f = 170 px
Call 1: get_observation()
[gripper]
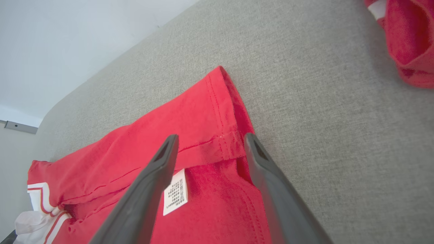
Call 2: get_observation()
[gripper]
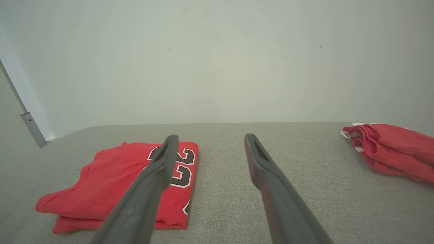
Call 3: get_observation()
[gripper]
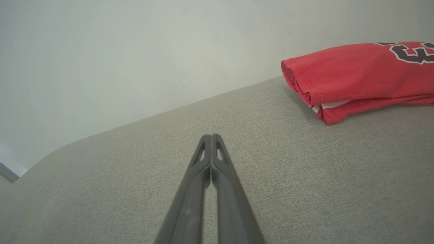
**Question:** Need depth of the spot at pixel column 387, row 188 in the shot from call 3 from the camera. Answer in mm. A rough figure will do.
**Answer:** About 135 millimetres from the camera.

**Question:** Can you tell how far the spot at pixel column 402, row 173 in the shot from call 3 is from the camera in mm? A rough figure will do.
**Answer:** Roughly 143 millimetres.

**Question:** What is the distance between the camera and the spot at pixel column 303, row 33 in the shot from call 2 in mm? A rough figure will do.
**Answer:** Depth: 467 millimetres.

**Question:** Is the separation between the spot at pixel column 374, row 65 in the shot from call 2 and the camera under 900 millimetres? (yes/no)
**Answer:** yes

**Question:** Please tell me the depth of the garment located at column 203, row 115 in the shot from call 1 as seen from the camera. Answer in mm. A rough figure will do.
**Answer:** 135 millimetres from the camera.

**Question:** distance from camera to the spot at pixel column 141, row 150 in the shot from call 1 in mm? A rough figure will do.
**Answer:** Maybe 162 millimetres.

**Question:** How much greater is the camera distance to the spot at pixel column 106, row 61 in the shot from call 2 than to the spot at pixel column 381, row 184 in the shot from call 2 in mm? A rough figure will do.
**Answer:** Something like 363 millimetres.

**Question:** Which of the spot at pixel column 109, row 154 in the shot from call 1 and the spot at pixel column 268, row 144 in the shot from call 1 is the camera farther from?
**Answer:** It would be the spot at pixel column 109, row 154 in the shot from call 1.

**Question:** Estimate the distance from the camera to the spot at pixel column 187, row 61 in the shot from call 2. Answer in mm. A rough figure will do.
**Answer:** Roughly 538 millimetres.

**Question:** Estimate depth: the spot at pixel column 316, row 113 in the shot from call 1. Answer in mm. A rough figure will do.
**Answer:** Maybe 109 millimetres.

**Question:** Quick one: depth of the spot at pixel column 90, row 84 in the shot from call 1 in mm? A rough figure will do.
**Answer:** Estimated at 299 millimetres.

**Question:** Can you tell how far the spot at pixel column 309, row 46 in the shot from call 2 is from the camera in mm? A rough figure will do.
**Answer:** Around 478 millimetres.

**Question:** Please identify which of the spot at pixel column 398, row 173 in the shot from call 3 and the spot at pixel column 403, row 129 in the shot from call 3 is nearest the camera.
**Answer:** Pretty sure it's the spot at pixel column 398, row 173 in the shot from call 3.

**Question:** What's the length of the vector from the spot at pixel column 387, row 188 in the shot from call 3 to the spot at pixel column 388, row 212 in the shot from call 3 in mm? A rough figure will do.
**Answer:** Roughly 22 millimetres.

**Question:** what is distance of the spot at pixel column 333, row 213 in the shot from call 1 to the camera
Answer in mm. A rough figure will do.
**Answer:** I'd say 92 millimetres.

